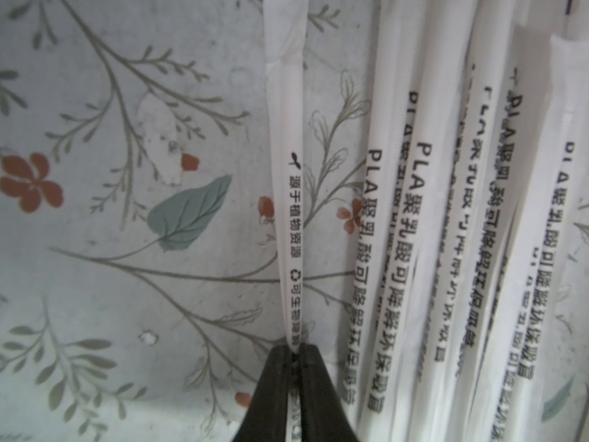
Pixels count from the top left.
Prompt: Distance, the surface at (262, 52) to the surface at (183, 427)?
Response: about 12.7 centimetres

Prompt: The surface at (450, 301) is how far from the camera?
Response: about 9.0 centimetres

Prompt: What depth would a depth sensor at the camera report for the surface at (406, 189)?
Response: about 8.4 centimetres

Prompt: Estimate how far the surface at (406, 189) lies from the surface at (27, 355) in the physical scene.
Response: about 14.0 centimetres

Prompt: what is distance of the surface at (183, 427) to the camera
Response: about 9.4 centimetres

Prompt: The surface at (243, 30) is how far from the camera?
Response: about 7.6 centimetres

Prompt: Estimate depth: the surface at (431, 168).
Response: about 8.2 centimetres

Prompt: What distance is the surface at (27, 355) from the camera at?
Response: about 8.6 centimetres

